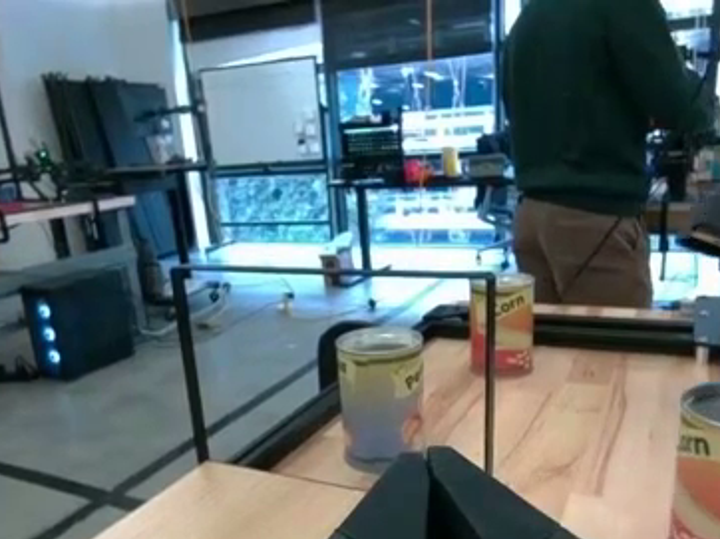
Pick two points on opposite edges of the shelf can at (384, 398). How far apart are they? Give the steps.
Physical size ≈ 6.3 cm
Edges: (340, 401), (421, 396)
Apparent size = √((421 - 340)² + (401 - 396)²) = 81 px
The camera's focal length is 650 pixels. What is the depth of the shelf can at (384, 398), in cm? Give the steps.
Depth = focal length × physical size / apparent size = 650 × 6.3 / 81 = 50.6 cm
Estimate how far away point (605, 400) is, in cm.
61.0
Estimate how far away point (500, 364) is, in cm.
67.7
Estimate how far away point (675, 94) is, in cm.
112.1
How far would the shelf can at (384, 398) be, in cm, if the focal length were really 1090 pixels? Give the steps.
Depth = focal length × physical size / apparent size = 1090 × 6.3 / 81 = 84.8 cm
